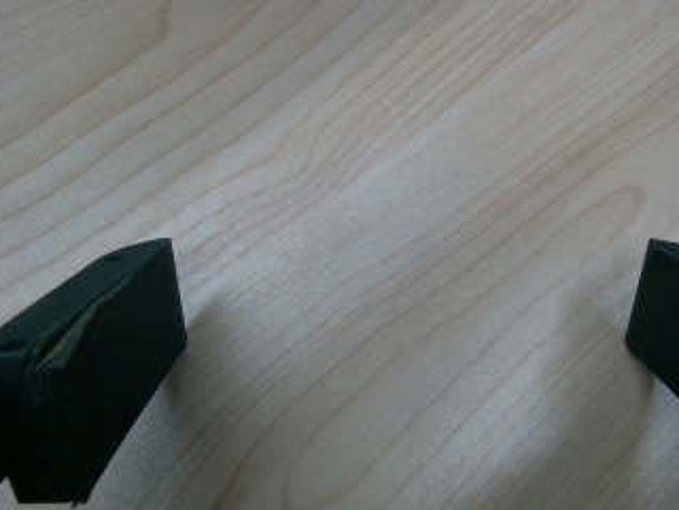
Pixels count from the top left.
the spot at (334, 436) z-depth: 11 cm
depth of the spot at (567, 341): 11 cm
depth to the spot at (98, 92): 15 cm
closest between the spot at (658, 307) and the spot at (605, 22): the spot at (658, 307)
